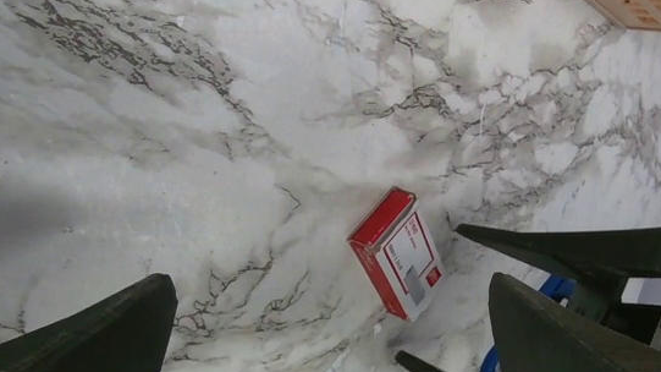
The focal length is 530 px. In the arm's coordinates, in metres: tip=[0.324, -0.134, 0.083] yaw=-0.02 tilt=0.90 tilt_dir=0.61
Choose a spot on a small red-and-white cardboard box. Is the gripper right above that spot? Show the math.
Small red-and-white cardboard box: at (391, 241)
Where the gripper would land: (198, 218)
Gap right in the image ≈ 0.095 m
Gap up in the image ≈ -0.036 m
Image right, in the arm's axes = (cos(yaw), sin(yaw)) = (cos(-0.02), sin(-0.02)) = (1.000, -0.020)
Image up, in the arm's axes = (-sin(yaw), cos(yaw)) = (0.020, 1.000)
Move = gap right × image right + gap up × image up = 0.095 × (1.000, -0.020) + (-0.036) × (0.020, 1.000) = (0.094, -0.038) m
New position = tip + move = (0.324, -0.134) + (0.094, -0.038) = (0.418, -0.172) m
Length of the move = √(0.094² + (-0.038)²) = 0.101 m
Lined up (within 0.02 m)? 0.101 ≥ 0.02, so no
